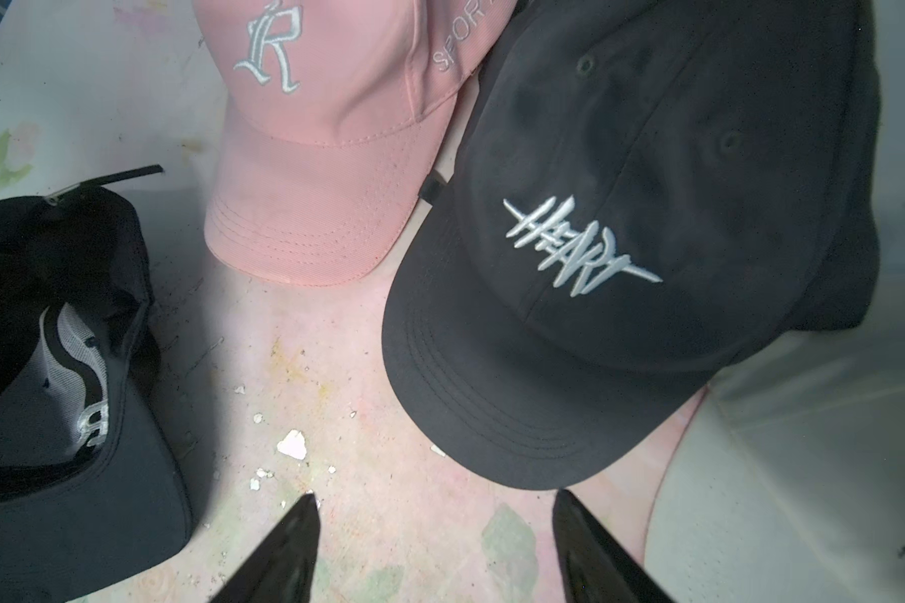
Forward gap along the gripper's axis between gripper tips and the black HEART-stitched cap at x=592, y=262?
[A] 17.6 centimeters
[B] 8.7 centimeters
B
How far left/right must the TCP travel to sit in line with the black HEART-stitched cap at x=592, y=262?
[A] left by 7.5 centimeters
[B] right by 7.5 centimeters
B
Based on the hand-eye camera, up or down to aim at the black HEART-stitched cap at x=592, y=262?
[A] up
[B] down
A
